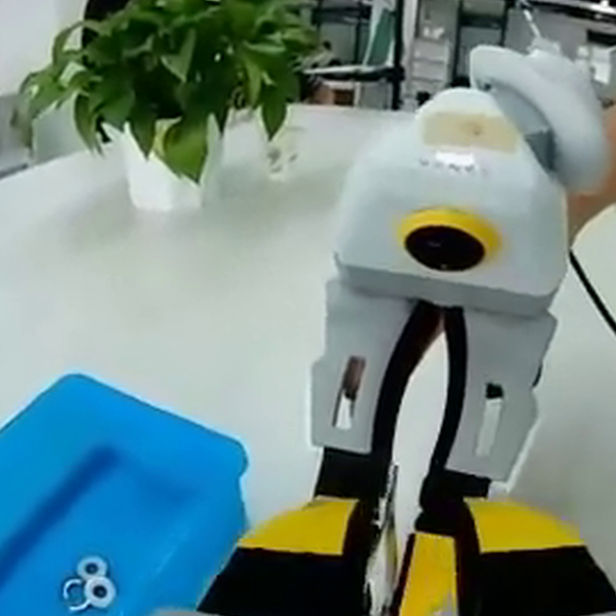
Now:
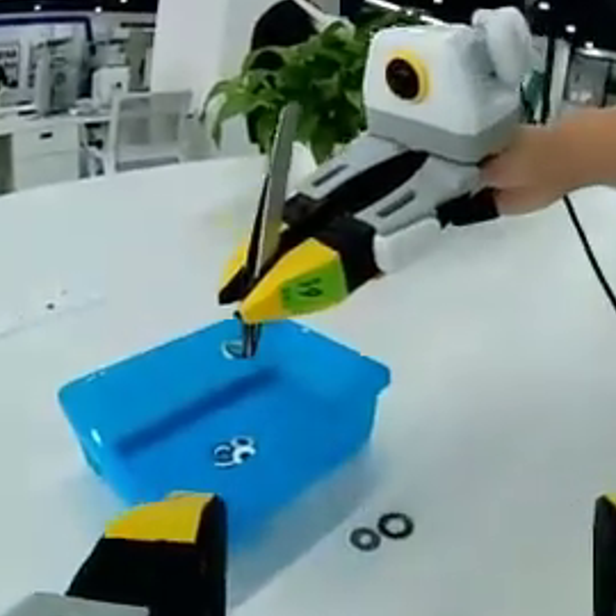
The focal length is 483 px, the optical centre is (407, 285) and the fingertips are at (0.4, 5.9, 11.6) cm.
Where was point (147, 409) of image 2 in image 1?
out of view
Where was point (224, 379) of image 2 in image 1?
[56, 477]
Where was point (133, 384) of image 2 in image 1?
out of view
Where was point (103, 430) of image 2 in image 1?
out of view
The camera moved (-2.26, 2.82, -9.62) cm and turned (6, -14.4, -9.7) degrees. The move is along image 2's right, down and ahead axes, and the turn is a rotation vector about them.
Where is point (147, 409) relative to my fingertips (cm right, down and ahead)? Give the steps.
Match in image 1: out of view, so can't triangulate
Depth by eye ~ 26.6 cm
Right of the camera ~ -16.4 cm
Down from the camera ~ 7.8 cm
From the fingertips = (right, down, depth) - fingertips = (-16.4, 7.8, 26.6) - (0.4, 5.9, 11.6) = (-16.8, 1.9, 15.0) cm
Is that point where the fingertips would close? no
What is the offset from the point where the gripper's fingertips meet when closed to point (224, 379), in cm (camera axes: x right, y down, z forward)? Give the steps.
Match in image 1: (56, 477)
Lens distortion: too large to triangulate
Depth by eye ~ 31.8 cm
Right of the camera ~ -12.8 cm
Down from the camera ~ 6.6 cm
From the fingertips = (right, down, depth) - fingertips = (-12.8, 6.6, 31.8) - (0.4, 5.9, 11.6) = (-13.2, 0.7, 20.2) cm
Is that point where the fingertips would close? no
